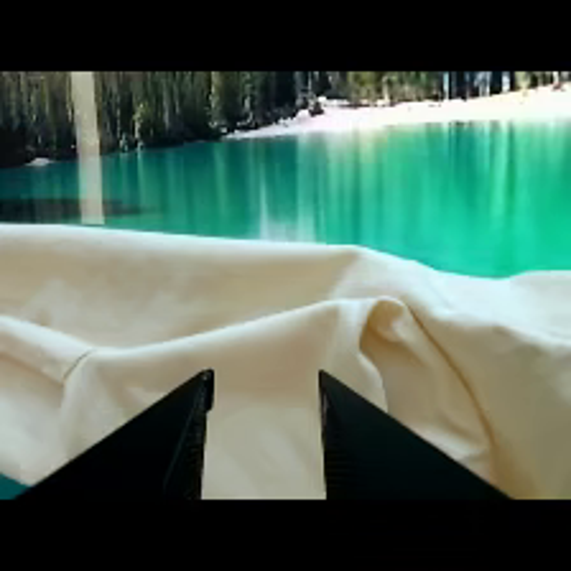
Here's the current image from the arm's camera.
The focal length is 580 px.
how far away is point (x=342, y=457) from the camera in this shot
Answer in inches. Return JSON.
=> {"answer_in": 5.3}
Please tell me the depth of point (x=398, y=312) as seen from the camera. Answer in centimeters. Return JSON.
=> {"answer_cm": 23.5}
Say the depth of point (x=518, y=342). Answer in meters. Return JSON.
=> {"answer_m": 0.215}
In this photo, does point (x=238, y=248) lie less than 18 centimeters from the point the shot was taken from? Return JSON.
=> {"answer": false}
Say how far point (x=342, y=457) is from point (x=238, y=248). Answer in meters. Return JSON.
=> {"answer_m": 0.173}
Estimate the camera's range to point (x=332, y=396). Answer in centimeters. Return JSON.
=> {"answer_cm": 14.6}
